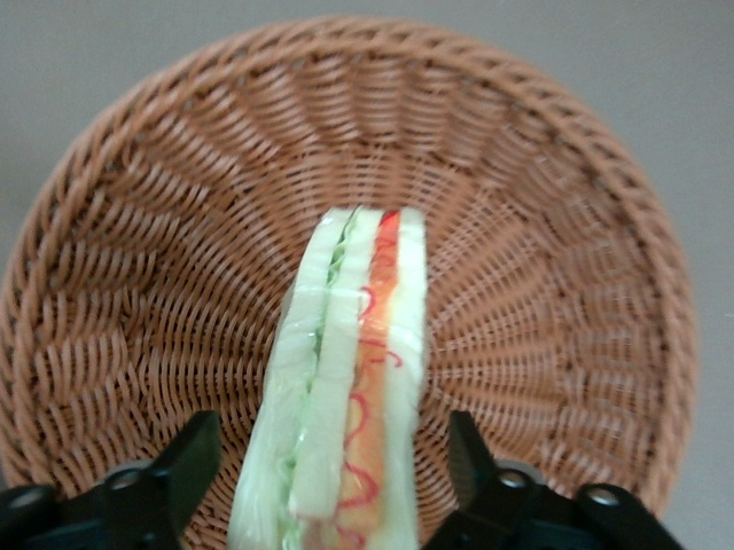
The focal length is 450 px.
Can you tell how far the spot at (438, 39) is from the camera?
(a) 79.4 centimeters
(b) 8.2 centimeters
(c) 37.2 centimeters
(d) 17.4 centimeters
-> (d) 17.4 centimeters
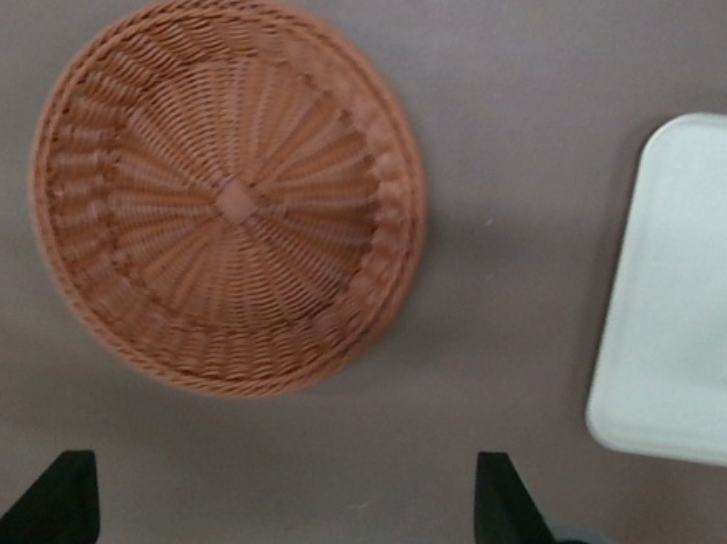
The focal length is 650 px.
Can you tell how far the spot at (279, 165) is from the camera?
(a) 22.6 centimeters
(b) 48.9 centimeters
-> (b) 48.9 centimeters
